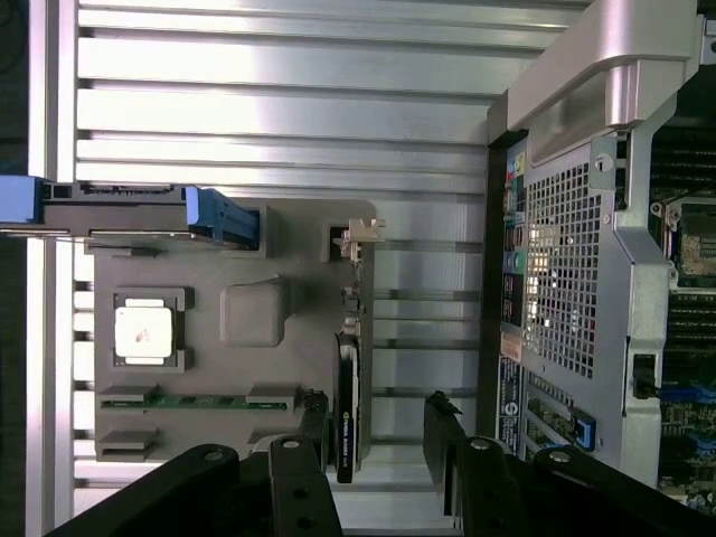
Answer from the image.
The range from the camera to the surface at (608, 359) is 20.2 cm.
The distance between the lens and the surface at (393, 257) is 35.4 cm.
Relative to the camera, the surface at (529, 285) sits at a depth of 29.1 cm.
The range from the camera to the surface at (442, 160) is 35.2 cm.
The distance from the camera to the surface at (656, 368) is 19.0 cm.
The z-distance from the camera to the surface at (245, 263) is 34.2 cm.
Measured from the camera, the surface at (467, 82) is 34.8 cm away.
